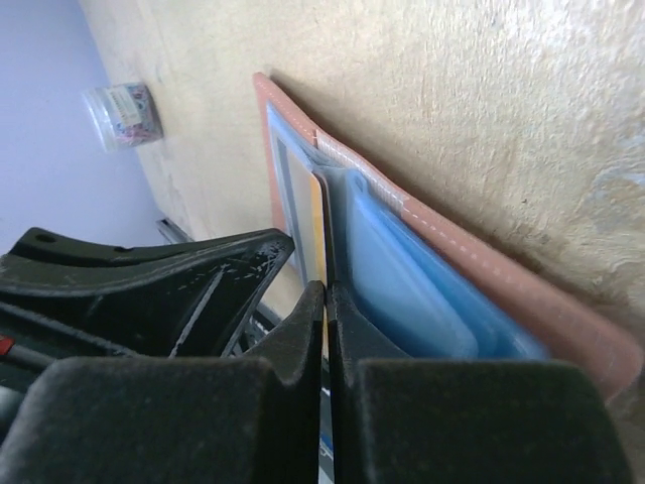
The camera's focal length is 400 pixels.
In this picture, how far from the camera is point <583, 286>?
Estimated at 84 mm.

Taking depth into account, what's the distance between point <346, 223> and point <421, 44>?
approx 55 mm

Depth-wise, point <421, 44> or point <125, 228>: which comes first?
Looks like point <421, 44>.

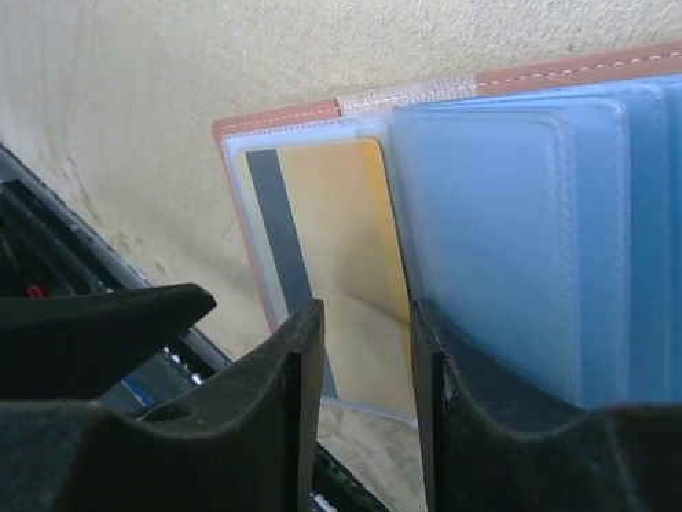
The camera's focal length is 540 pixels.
In this picture, how far from the camera is point <660, 282>?
Estimated at 106 mm.

Taking depth into account, what's the distance between point <403, 256> and point <326, 172>?
approx 33 mm

Depth-wise, point <81, 69> or point <403, 256>: which comes first?
Looks like point <403, 256>.

